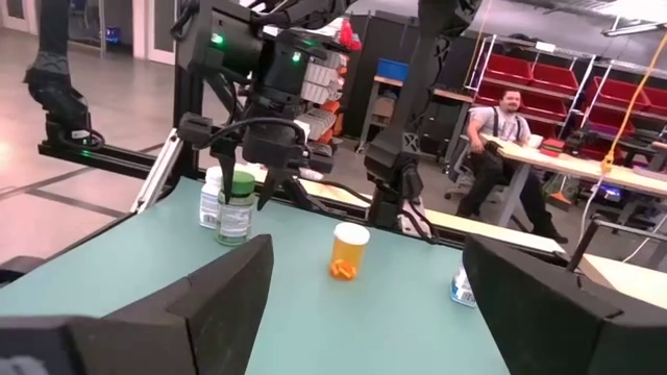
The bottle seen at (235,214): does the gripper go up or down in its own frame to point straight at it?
down
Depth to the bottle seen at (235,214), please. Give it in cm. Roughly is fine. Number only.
44
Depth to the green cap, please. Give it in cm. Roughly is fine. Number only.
45
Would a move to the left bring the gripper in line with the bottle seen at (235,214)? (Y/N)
Y
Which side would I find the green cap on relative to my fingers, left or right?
left
